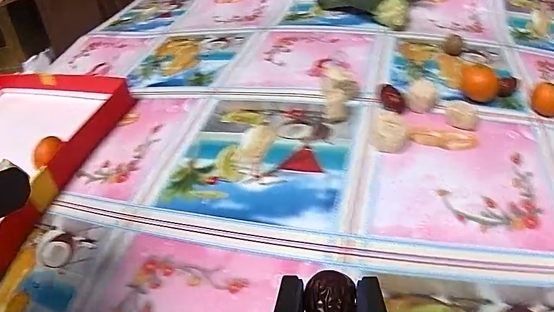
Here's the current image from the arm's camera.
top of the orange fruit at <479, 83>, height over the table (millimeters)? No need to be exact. 27 mm
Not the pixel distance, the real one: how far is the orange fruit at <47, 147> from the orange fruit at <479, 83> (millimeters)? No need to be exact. 359 mm
